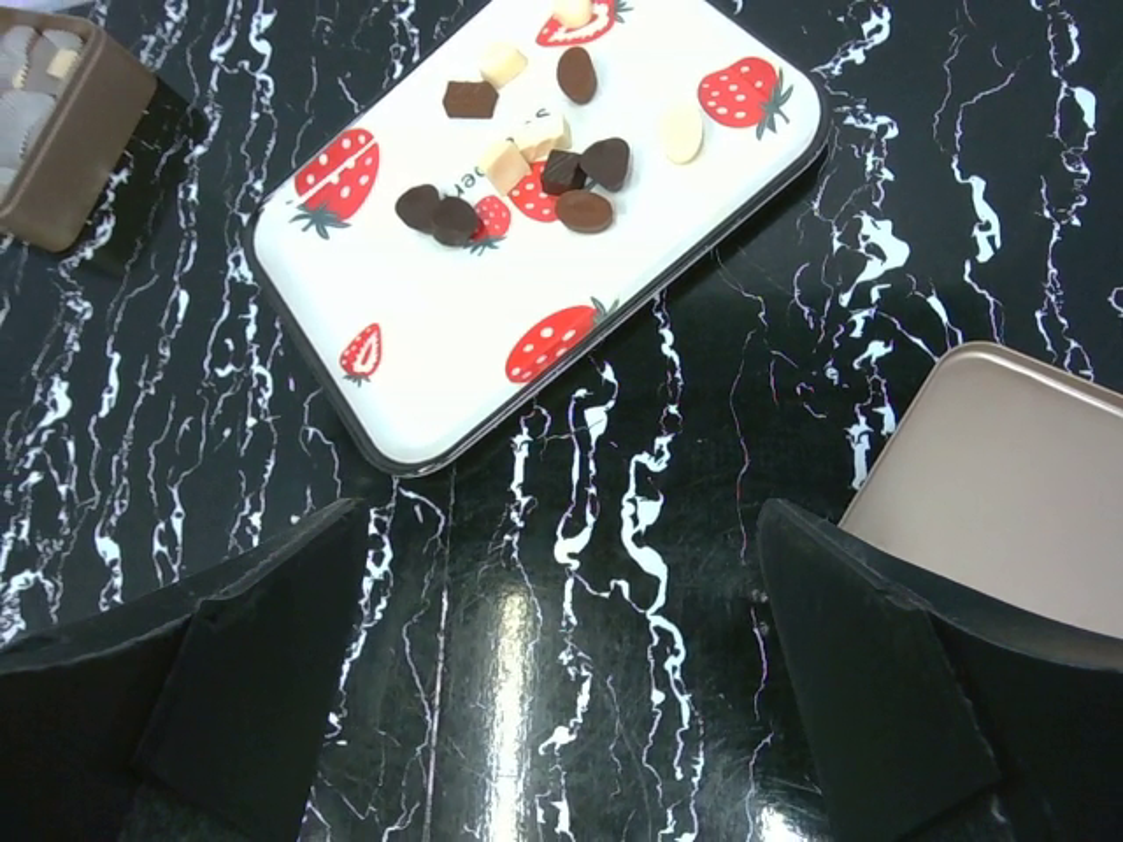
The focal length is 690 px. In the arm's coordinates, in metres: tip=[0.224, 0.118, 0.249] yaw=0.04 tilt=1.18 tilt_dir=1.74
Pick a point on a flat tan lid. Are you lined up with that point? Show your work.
Flat tan lid: at (1001, 493)
Going straight down, the gripper lands at: (702, 587)
Error right in the picture ≈ 0.149 m
Error up in the picture ≈ 0.039 m
Picture right, in the arm's axes = (cos(yaw), sin(yaw)) = (cos(0.04), sin(0.04)) = (0.999, 0.040)
Picture up, in the arm's axes = (-sin(yaw), cos(yaw)) = (-0.040, 0.999)
Move = error right · picture right + error up · picture up = 0.149 · (0.999, 0.040) + 0.039 · (-0.040, 0.999) = (0.147, 0.045) m
Target = tip + move = (0.224, 0.118) + (0.147, 0.045) = (0.371, 0.163) m
Distance to move = √(0.147² + 0.045²) = 0.154 m
Lined up (within 0.02 m)? 0.154 ≥ 0.02, so no
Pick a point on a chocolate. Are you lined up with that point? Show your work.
Chocolate: at (562, 167)
Going straight down, the gripper lands at: (702, 587)
Error right in the picture ≈ -0.068 m
Error up in the picture ≈ 0.262 m
Picture right, in the arm's axes = (cos(yaw), sin(yaw)) = (cos(0.04), sin(0.04)) = (0.999, 0.040)
Picture up, in the arm's axes = (-sin(yaw), cos(yaw)) = (-0.040, 0.999)
Move = error right · picture right + error up · picture up = -0.068 · (0.999, 0.040) + 0.262 · (-0.040, 0.999) = (-0.078, 0.259) m
Target = tip + move = (0.224, 0.118) + (-0.078, 0.259) = (0.146, 0.377) m
Distance to move = √((-0.078)² + 0.259²) = 0.270 m
Lined up (within 0.02 m)? 0.270 ≥ 0.02, so no
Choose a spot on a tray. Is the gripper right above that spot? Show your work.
Tray: at (441, 376)
Going straight down, the gripper lands at: (702, 587)
Error right in the picture ≈ -0.155 m
Error up in the picture ≈ 0.135 m
Picture right, in the arm's axes = (cos(yaw), sin(yaw)) = (cos(0.04), sin(0.04)) = (0.999, 0.040)
Picture up, in the arm's axes = (-sin(yaw), cos(yaw)) = (-0.040, 0.999)
Move = error right · picture right + error up · picture up = -0.155 · (0.999, 0.040) + 0.135 · (-0.040, 0.999) = (-0.160, 0.129) m
Target = tip + move = (0.224, 0.118) + (-0.160, 0.129) = (0.064, 0.247) m
Distance to move = √((-0.160)² + 0.129²) = 0.206 m
Lined up (within 0.02 m)? 0.206 ≥ 0.02, so no
